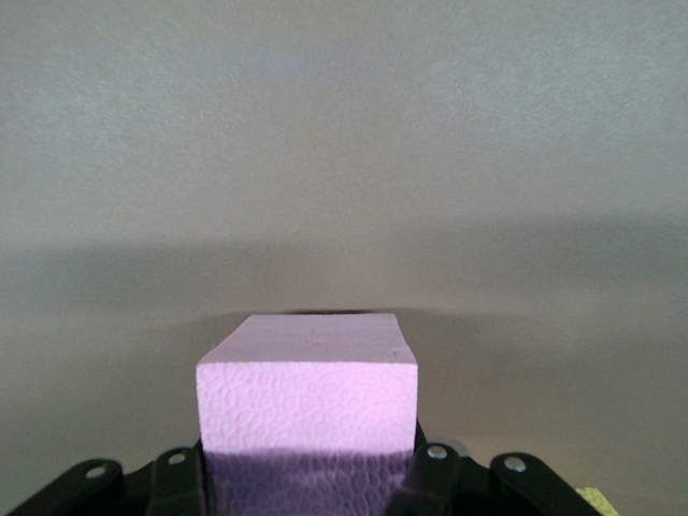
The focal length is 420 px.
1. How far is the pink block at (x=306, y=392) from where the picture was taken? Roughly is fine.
4 in
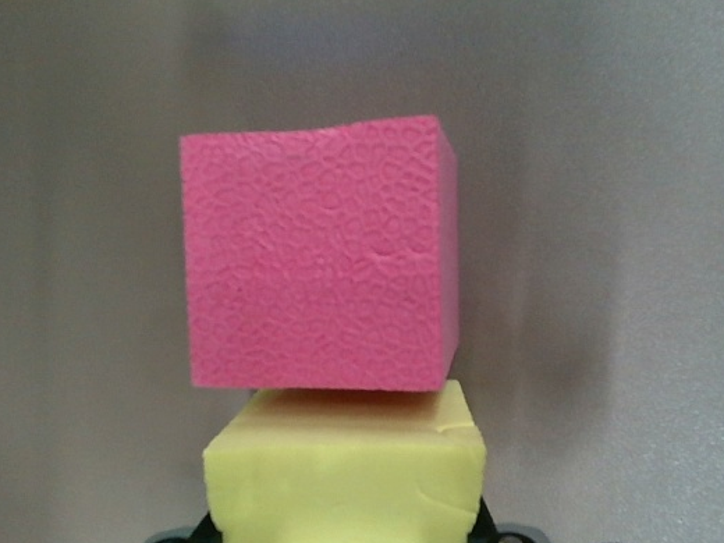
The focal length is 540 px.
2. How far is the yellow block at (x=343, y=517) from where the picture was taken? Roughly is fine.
5 in
